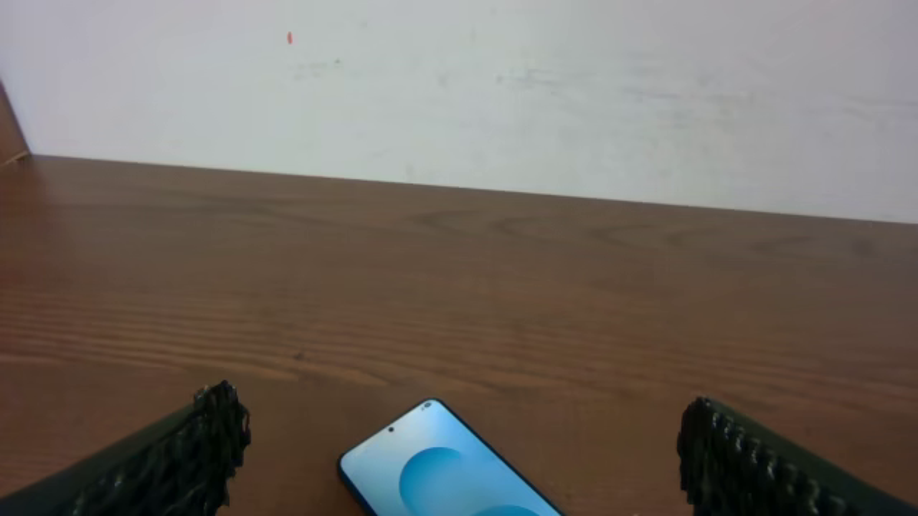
Tell me the sideways distance I'd have to cover to line up with the phone at pixel (422, 470). Measure in meters.
Left by 0.022 meters.

How much up or down, in tool terms, separates the jaws' aim from the phone at pixel (422, 470), in meters?
Down by 0.145 meters.

